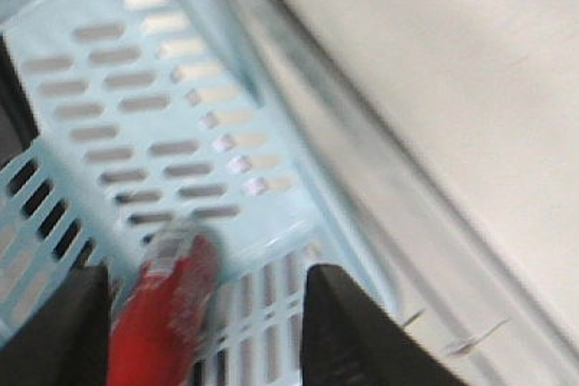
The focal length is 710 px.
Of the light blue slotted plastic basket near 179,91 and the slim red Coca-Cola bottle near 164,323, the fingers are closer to the slim red Coca-Cola bottle.
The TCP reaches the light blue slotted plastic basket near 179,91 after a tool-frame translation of 0.5 inches to the left, 2.4 inches down and 13.0 inches forward.
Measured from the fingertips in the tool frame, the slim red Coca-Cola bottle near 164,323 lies 0.8 inches to the left, 6.6 inches down and 9.2 inches forward.
